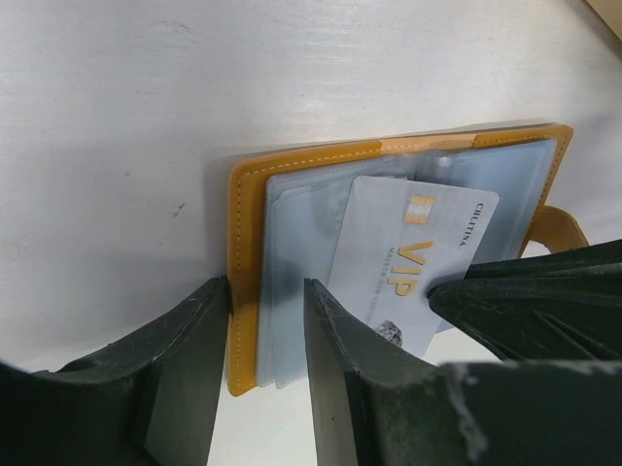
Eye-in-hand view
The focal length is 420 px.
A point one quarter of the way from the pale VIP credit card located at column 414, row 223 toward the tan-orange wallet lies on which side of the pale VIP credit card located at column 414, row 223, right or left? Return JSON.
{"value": "right"}
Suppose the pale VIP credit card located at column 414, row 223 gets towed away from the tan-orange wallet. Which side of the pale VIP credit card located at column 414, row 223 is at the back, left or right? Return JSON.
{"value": "right"}
